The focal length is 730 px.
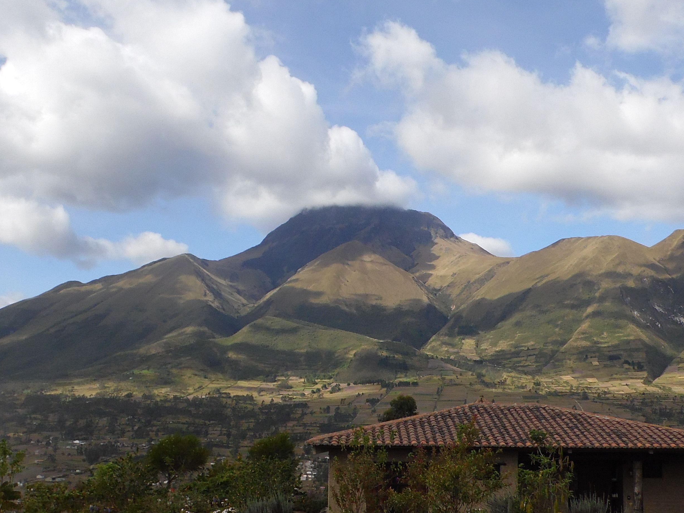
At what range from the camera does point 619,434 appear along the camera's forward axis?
2263 cm

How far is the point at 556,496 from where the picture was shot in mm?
12301

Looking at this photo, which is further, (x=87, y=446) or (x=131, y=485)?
(x=87, y=446)

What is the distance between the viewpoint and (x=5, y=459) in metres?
14.7

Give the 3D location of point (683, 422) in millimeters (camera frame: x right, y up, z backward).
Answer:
(35322, -17371, -71228)

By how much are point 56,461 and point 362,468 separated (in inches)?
1803

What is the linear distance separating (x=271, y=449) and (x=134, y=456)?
26.1 ft

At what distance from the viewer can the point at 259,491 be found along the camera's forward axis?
19.3m

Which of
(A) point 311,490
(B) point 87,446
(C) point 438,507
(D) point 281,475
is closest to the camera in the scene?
(C) point 438,507

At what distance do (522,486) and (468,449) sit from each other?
1402 millimetres

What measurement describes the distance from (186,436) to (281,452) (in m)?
4.70

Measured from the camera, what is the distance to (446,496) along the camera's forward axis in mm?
12978

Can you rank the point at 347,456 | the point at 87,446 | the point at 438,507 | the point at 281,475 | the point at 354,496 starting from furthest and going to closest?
the point at 87,446, the point at 281,475, the point at 347,456, the point at 354,496, the point at 438,507

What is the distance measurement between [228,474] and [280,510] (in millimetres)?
5483

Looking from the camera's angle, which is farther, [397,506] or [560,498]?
[397,506]

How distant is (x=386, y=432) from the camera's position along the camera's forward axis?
78.1 feet

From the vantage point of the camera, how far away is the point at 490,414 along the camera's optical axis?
2639cm

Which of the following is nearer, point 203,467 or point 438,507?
point 438,507

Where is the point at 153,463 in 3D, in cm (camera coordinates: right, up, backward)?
(-742, -840, -2952)

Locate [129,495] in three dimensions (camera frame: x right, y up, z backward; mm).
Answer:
(-5922, -6802, -20827)

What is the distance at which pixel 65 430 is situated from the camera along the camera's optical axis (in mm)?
74839

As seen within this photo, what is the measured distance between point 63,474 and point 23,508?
27.5 m

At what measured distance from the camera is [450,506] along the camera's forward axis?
41.0 ft
